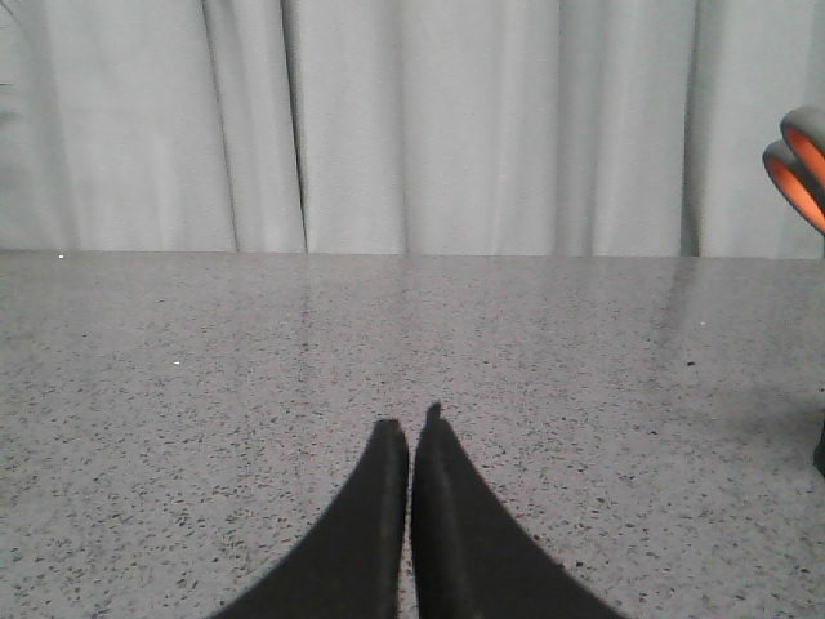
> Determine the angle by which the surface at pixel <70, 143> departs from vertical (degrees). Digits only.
4
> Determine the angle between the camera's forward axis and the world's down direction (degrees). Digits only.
70
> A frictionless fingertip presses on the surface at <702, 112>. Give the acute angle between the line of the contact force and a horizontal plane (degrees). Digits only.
0
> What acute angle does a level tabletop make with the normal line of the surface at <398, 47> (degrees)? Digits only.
5
